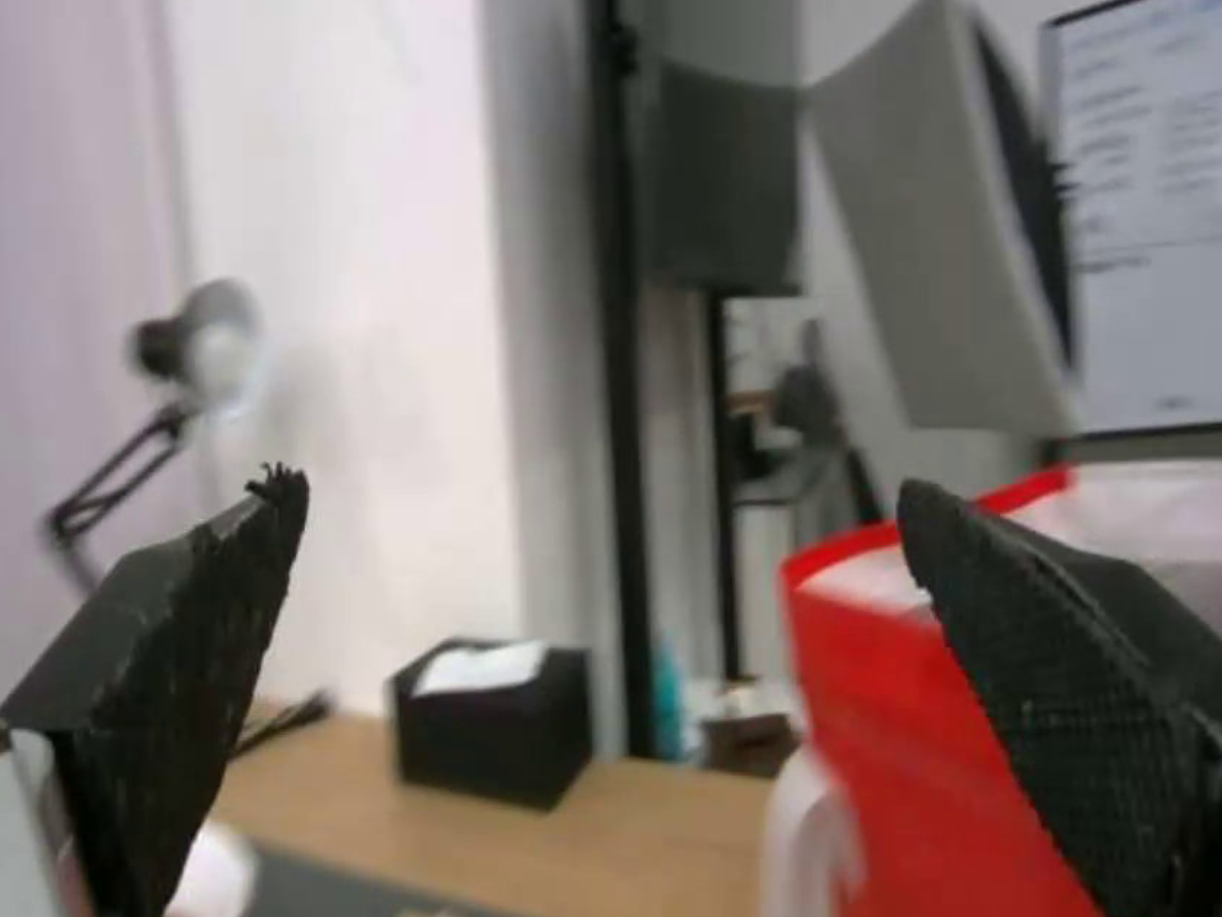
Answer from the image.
Along its longest axis, how long is the black tissue box in cm? Roughly is fine.

22

Depth estimate for the black tissue box, please. (in cm) Roughly is fine.

72

